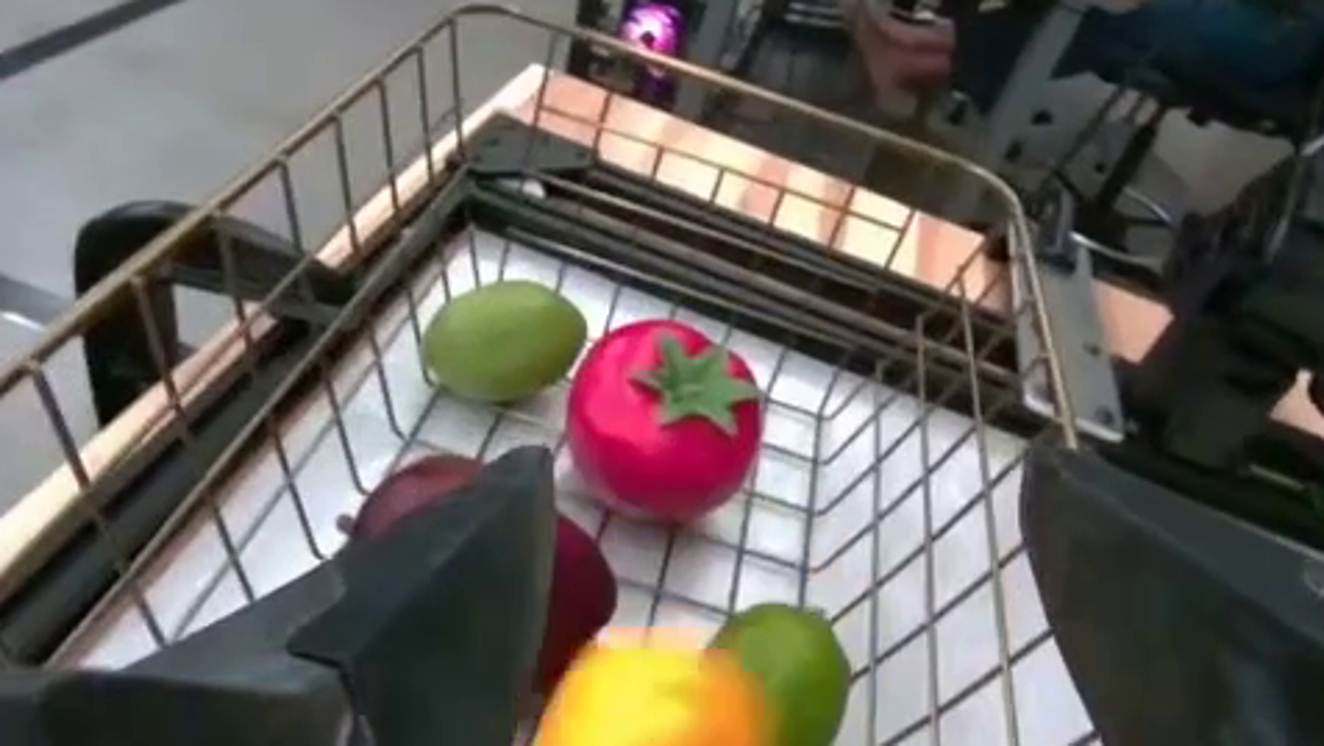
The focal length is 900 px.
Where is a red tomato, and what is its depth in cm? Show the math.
Position in the image: (663, 393)
Endpoints: (664, 321), (664, 519)
Apparent size = 519 - 321 = 198 px
Actual size: about 6.6 cm
Depth = focal length * actual size / apparent size = 900 * 6.6 / 198 = 30.0 cm
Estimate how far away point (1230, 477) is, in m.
0.425
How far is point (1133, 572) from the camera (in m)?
0.082
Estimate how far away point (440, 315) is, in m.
0.332
